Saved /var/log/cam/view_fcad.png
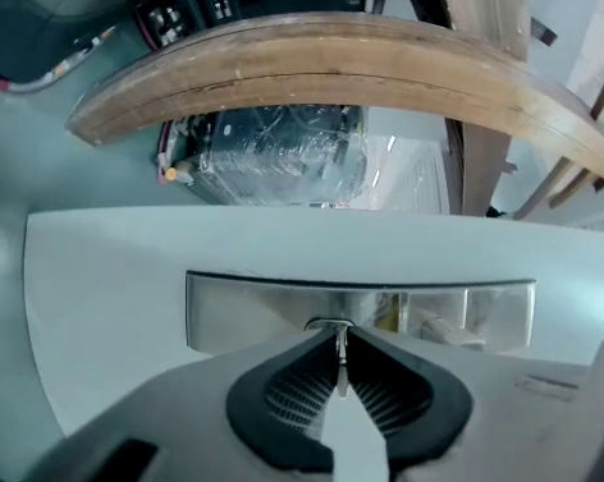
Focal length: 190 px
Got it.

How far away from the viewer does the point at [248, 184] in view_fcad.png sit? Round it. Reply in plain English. Its depth is about 100 centimeters.
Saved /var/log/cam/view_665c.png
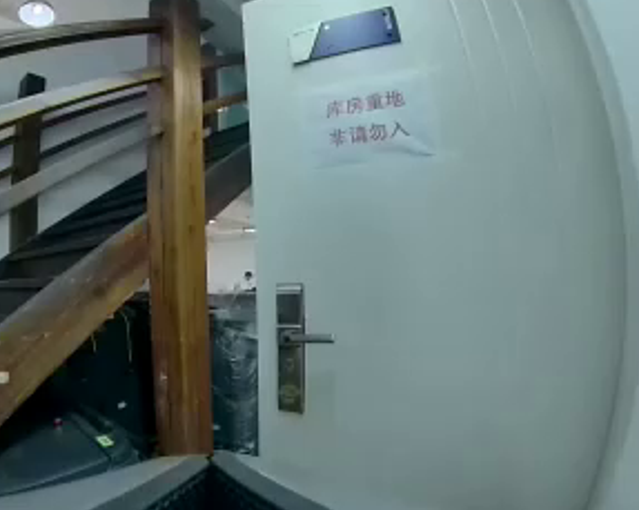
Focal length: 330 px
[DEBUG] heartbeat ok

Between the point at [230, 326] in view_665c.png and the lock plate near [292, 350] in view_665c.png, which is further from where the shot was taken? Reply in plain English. The more distant is the point at [230, 326] in view_665c.png.
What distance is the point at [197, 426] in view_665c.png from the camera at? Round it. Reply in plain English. Estimated at 100 centimeters.
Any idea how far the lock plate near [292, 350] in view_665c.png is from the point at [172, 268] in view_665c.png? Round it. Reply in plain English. I'd say 48 centimeters.
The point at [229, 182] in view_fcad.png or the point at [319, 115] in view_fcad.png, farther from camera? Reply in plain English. It would be the point at [229, 182] in view_fcad.png.
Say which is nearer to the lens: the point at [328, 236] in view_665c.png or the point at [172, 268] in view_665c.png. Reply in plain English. It's the point at [328, 236] in view_665c.png.
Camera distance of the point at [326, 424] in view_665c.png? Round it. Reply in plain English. Around 79 centimeters.
